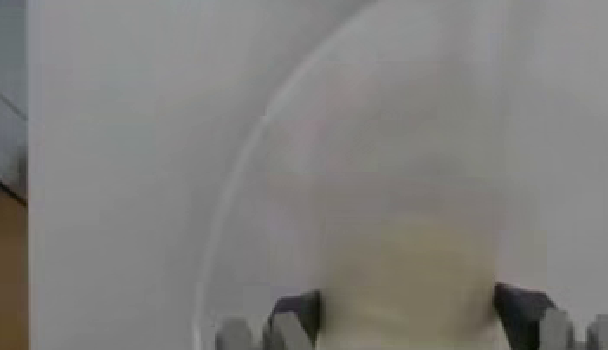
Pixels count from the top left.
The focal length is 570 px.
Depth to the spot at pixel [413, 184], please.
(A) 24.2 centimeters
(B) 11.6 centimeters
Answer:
(A)
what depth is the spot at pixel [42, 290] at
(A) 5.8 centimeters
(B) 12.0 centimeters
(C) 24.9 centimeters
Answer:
(C)
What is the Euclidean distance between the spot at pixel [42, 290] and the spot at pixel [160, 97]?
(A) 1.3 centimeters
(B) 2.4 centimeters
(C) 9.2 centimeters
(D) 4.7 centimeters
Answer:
(C)
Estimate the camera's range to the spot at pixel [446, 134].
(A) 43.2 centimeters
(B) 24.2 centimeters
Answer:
(B)
